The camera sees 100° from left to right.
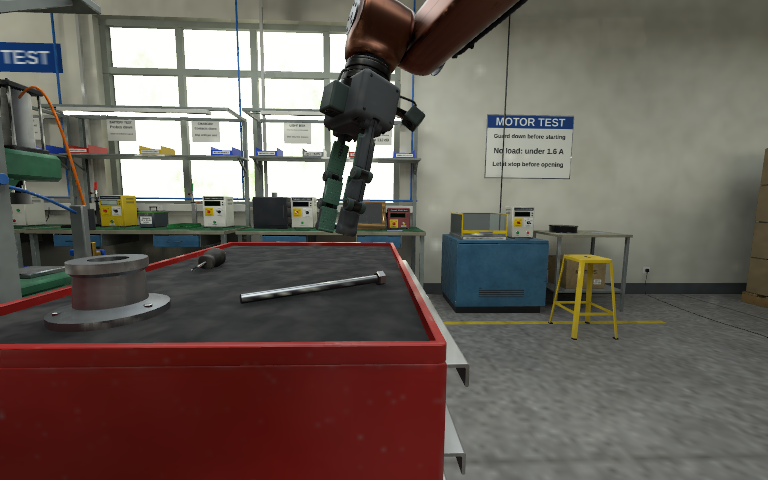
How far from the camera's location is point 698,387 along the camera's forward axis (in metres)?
1.94

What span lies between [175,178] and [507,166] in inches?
155.26

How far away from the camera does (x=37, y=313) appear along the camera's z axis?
0.35 m

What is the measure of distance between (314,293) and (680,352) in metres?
3.13

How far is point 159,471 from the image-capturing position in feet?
0.85

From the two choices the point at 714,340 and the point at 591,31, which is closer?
the point at 714,340

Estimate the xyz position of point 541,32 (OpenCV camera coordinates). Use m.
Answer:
(1.764, -2.324, 3.617)

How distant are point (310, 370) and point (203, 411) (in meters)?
0.09

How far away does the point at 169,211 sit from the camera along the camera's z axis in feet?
12.08

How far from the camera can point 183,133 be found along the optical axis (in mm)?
3670

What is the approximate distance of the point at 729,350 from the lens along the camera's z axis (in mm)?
2448

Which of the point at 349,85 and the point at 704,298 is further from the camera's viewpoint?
the point at 704,298

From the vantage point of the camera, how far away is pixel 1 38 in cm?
341.9

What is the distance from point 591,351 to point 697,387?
579mm

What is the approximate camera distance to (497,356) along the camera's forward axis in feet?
7.60

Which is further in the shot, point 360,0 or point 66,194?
point 66,194

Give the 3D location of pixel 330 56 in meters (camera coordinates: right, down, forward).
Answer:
(-0.627, -2.152, 3.787)

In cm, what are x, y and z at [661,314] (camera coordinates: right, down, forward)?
(279.2, 75.0, 324.9)

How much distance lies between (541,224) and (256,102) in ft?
11.83

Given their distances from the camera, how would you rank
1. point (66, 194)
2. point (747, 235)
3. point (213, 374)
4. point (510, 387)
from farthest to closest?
point (747, 235) → point (66, 194) → point (510, 387) → point (213, 374)

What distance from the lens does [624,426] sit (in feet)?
5.23

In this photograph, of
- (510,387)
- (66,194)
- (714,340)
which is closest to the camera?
(510,387)

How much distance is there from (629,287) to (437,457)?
477.6cm
